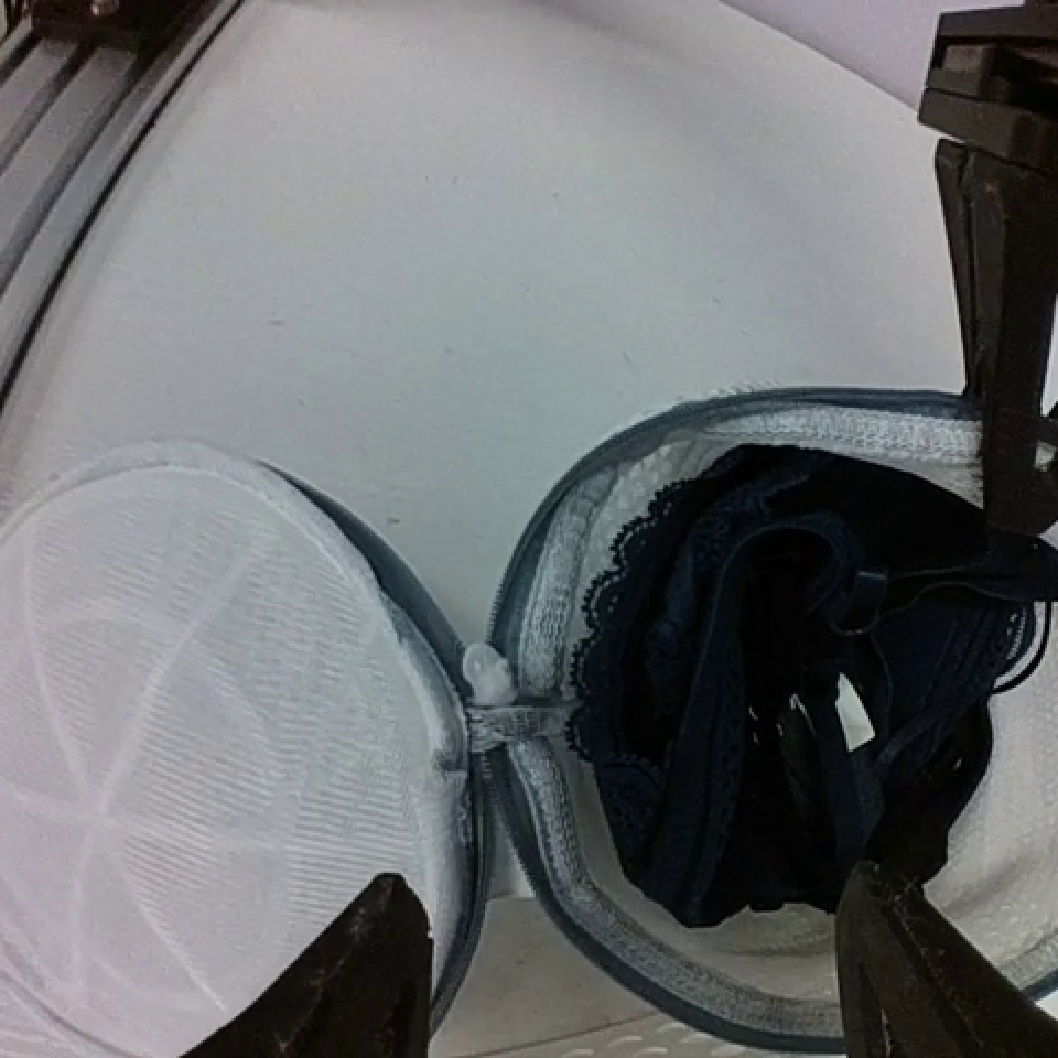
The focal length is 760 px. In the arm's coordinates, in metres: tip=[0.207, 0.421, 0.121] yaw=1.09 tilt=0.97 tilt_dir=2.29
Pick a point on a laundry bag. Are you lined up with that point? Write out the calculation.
Laundry bag: pixel (219, 710)
Going straight down, the gripper lands at: (518, 891)
Gap right in the picture ~ -0.061 m
Gap up in the picture ~ 0.031 m
Picture right, in the arm's axes = (cos(yaw), sin(yaw)) = (cos(1.09), sin(1.09)) = (0.462, 0.887)
Picture up, in the arm's axes = (-sin(yaw), cos(yaw)) = (-0.887, 0.462)
Move = gap right * picture right + gap up * picture up = -0.061 * (0.462, 0.887) + 0.031 * (-0.887, 0.462) = (-0.056, -0.040) m
Target = tip + move = (0.207, 0.421) + (-0.056, -0.040) = (0.151, 0.381) m
Length of the move = sqrt((-0.056)**2 + (-0.040)**2) = 0.069 m
Lined up (within 0.02 m)? 0.069 >= 0.02, so no
